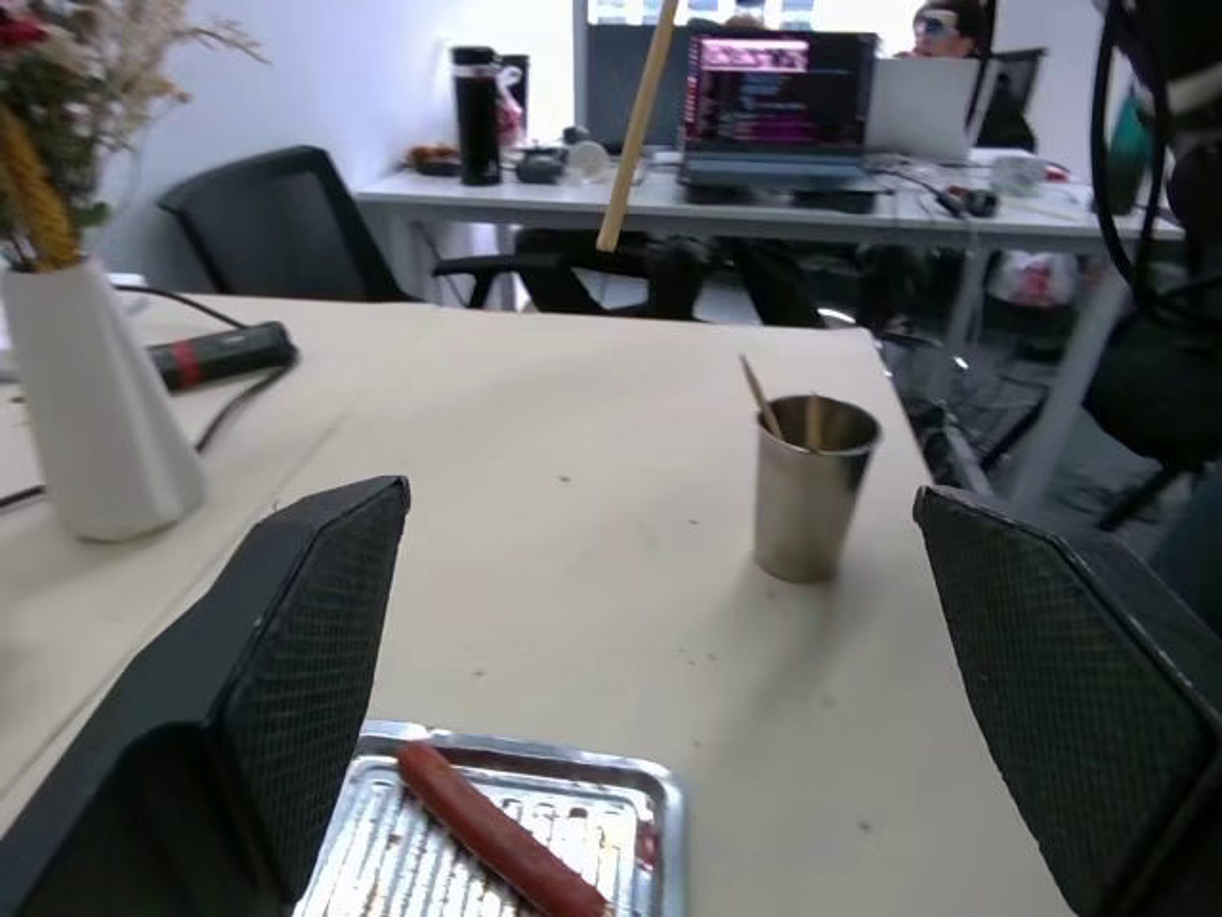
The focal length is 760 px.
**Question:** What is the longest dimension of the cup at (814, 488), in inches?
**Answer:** 3.8 inches

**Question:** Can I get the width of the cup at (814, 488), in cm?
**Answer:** 5.0 centimetres

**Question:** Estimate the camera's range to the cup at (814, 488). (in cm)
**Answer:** 36.2 centimetres

